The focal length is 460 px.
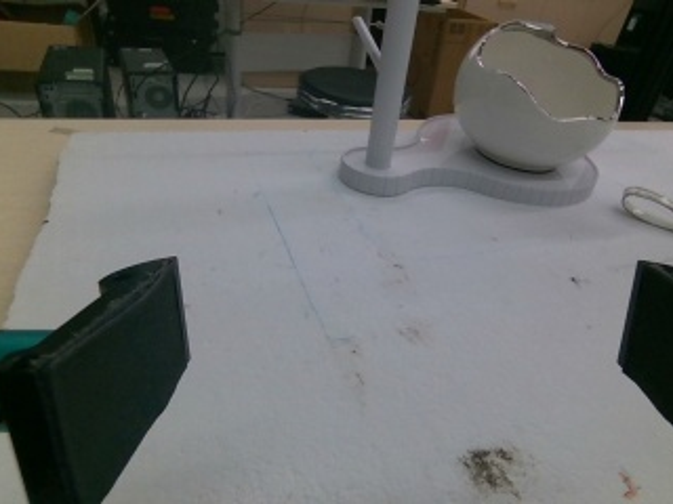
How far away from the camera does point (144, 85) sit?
4.917 ft

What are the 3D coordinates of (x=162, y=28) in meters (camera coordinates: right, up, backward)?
(-0.900, 1.166, -2.405)

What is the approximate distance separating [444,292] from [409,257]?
0.036 metres

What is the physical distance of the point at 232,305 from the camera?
0.236 m

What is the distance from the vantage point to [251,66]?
1.828 meters

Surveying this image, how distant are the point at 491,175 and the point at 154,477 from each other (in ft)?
1.038

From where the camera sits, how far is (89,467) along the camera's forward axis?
62 millimetres

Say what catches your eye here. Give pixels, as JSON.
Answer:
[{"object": "eggshell-shaped bowl", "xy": [537, 99]}]

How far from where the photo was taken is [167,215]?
296 mm

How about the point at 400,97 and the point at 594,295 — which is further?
the point at 400,97

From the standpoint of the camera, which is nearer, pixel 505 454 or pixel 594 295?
pixel 505 454

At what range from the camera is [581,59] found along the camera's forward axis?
396mm

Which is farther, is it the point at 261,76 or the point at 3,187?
the point at 261,76

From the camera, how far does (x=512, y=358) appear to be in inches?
8.90

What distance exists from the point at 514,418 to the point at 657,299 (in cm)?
13.5

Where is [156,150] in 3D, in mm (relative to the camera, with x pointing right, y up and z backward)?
(-143, 81, -369)

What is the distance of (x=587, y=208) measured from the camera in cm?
37.6

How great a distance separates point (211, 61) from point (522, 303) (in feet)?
8.761
